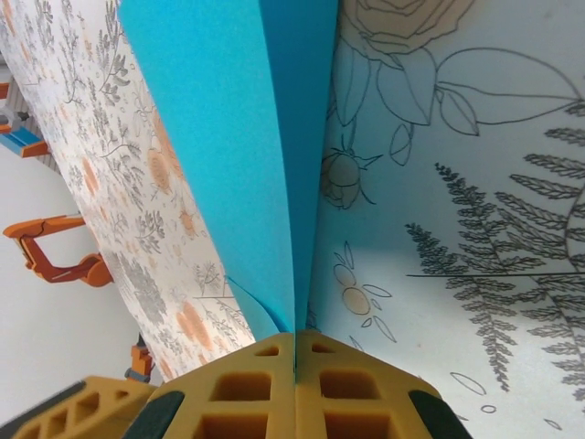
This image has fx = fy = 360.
the paper near [239, 138] ↔ the spot at [83, 55] distance ... 21 cm
farther of the spot at [352, 32] and the spot at [78, 219] ... The spot at [78, 219]
the paper near [239, 138] distance to camera ... 11 cm
true distance the spot at [352, 32] to the spot at [37, 154] ... 72 cm
distance from camera to the spot at [473, 259] ... 9 cm
the spot at [78, 219] to the spot at [167, 253] dist ... 46 cm
further back: the spot at [37, 154] or the spot at [83, 55] ... The spot at [37, 154]
